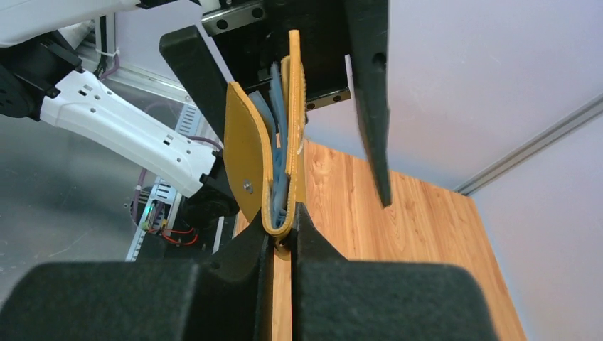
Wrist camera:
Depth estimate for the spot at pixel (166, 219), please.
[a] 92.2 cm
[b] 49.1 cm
b
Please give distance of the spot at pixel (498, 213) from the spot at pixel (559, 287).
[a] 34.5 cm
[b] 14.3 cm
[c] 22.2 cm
c
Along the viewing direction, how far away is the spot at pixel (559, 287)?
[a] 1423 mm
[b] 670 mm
b
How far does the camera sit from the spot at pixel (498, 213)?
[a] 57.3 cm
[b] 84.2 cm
b
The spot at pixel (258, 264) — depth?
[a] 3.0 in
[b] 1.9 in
a
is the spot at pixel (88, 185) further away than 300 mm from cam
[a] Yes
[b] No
a
